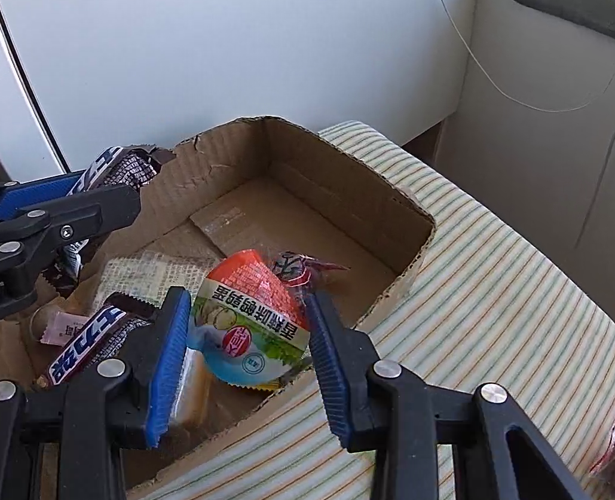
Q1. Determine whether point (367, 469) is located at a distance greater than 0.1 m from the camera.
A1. Yes.

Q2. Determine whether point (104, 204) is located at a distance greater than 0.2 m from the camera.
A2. No.

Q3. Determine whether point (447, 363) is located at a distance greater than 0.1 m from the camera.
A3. Yes.

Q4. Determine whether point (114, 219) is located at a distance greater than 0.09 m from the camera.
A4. Yes.

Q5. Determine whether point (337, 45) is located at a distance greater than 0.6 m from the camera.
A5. No.

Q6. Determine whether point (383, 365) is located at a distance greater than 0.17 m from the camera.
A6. No.

